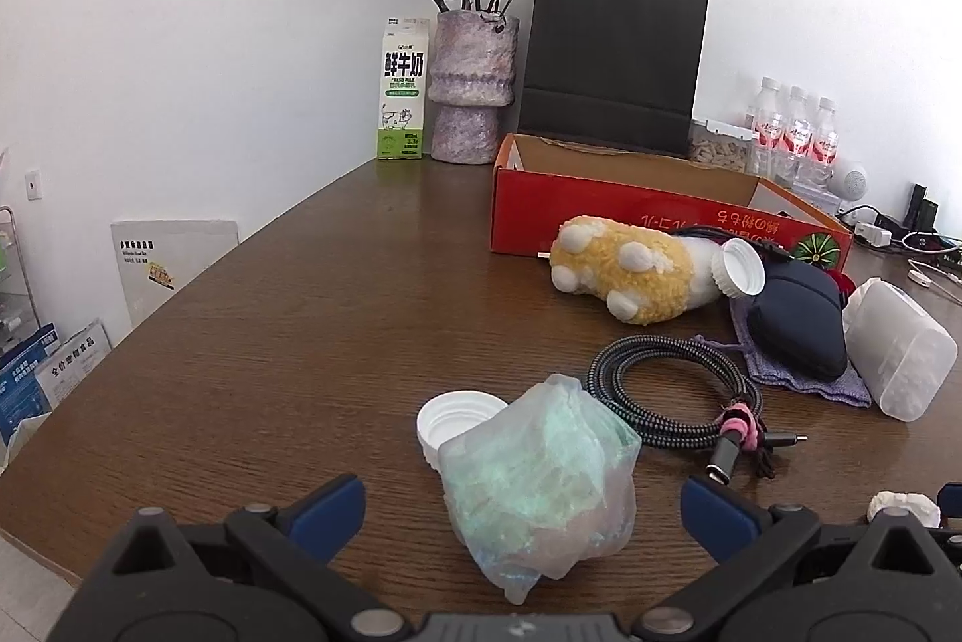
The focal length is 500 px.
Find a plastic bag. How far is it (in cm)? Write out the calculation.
Position in the image: (536, 484)
Edges: (461, 540), (633, 432)
Span in the image = √((633 - 461)² + (540 - 432)²) = 203 px
Actual span ≈ 5.9 cm
Distance = focal length · actual span / span in the image = 500 · 5.9 / 203 = 14.5 cm
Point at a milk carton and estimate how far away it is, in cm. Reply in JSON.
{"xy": [403, 70], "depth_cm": 65.9}
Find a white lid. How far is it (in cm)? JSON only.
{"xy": [448, 415], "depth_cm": 20.5}
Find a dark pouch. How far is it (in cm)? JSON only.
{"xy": [795, 320], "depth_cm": 27.6}
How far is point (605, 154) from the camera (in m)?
0.57
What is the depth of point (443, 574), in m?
0.16
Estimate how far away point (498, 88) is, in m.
0.66
